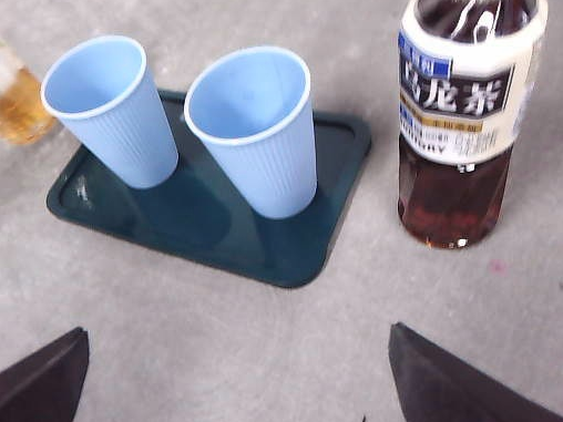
(1) Tell me the width of the blue cup located at x=100, y=91 in the real world. Give it in centimetres.
Solution: around 7.1 centimetres
(2) How long would the blue cup located at x=100, y=91 be if I held it up to a ruler in centimetres?
Solution: around 11.9 centimetres
(3) Say which is nearer to the lens: the dark tea bottle or the blue cup located at x=100, y=91.
Solution: the dark tea bottle
(4) how far is the black tray located at x=193, y=217 from the dark tea bottle located at x=471, y=32 in real life
Give it in centimetres.
Solution: around 25.6 centimetres
